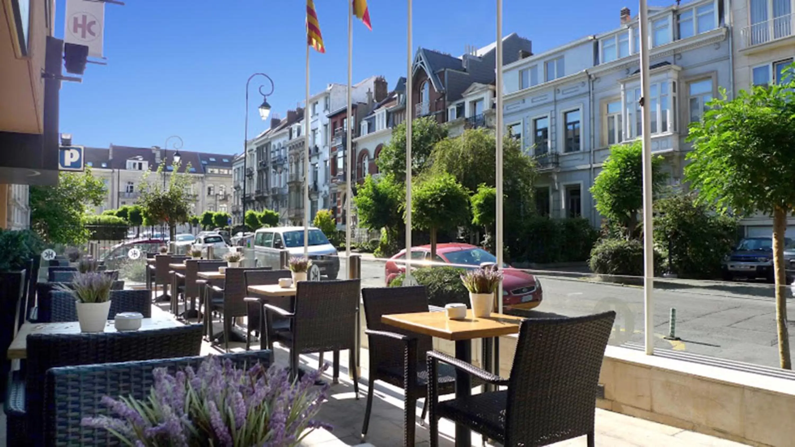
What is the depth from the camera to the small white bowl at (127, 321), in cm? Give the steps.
Opposite edges: (114, 321), (142, 321)
Actual size across the line of sight ≈ 16.8 cm
Size in pixels = 142 − 114 = 28 px
Focal length ≈ 560 px
Distance = focal length × actual size / size in pixels = 560 × 16.8 / 28 = 336.0 cm
